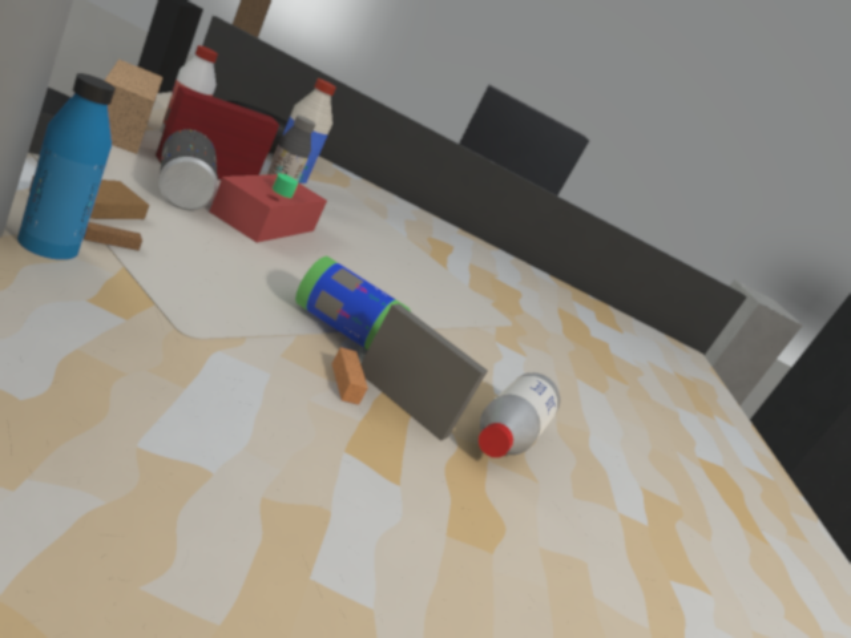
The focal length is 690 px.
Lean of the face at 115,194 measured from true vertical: 90°
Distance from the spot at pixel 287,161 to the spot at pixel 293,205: 6.0 inches
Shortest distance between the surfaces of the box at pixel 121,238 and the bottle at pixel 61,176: 0.5 inches
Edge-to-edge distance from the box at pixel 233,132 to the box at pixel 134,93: 0.8 inches
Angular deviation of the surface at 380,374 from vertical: 0°
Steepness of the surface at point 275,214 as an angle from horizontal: 89°
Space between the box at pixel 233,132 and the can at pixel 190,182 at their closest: 0.6 inches
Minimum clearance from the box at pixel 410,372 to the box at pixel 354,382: 0.4 inches
